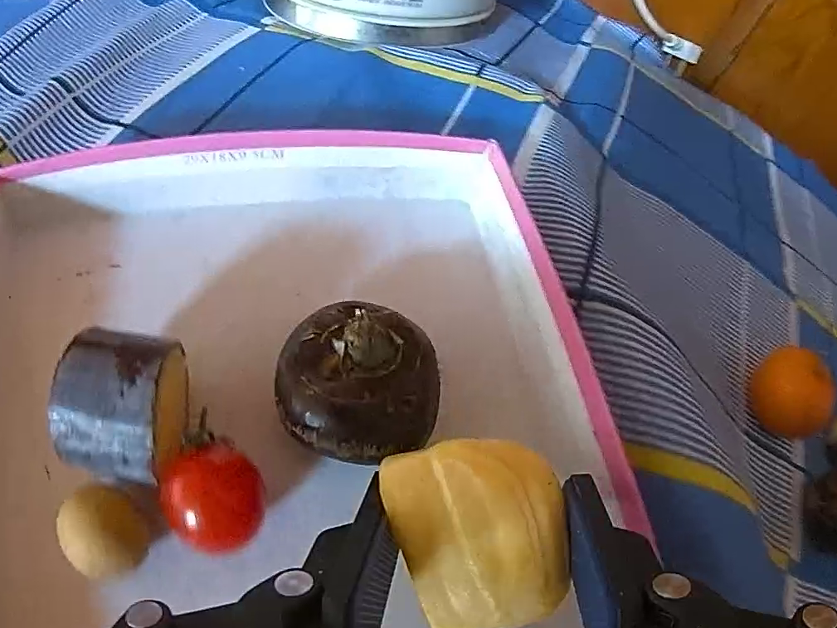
If the dark round root is towed to the left on screen, is it being pulled toward the tomato at (211, 497)?
(1) no (2) yes
2
Going to the tomato at (211, 497) after the dark round root, would the gripper head right or left?
(1) left (2) right
1
Should a person facing the camera turn right to look at the pink box at (552, 281)?
(1) yes (2) no
2
